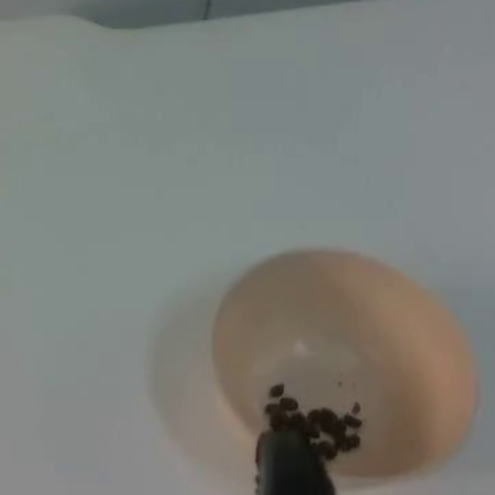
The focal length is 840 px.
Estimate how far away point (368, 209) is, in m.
0.615
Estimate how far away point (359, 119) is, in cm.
66.8
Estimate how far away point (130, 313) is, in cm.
54.9
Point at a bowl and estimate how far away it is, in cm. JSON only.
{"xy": [327, 324], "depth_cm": 53.5}
